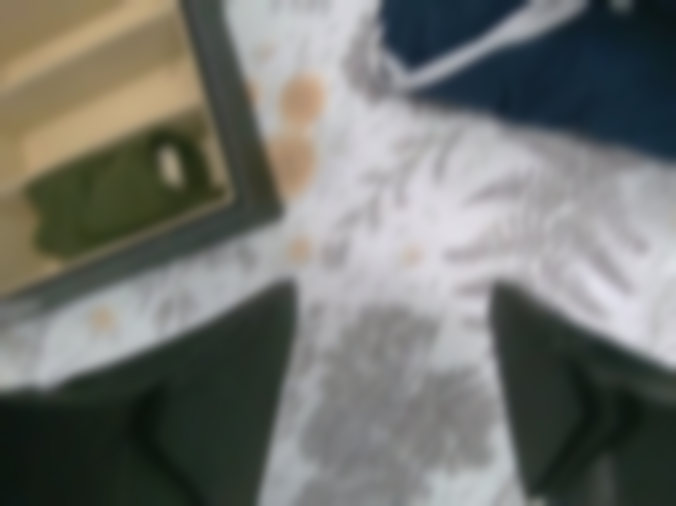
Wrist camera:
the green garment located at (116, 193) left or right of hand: left
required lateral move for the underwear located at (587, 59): right
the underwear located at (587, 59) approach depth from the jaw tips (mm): 147
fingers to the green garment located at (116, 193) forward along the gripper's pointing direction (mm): 98
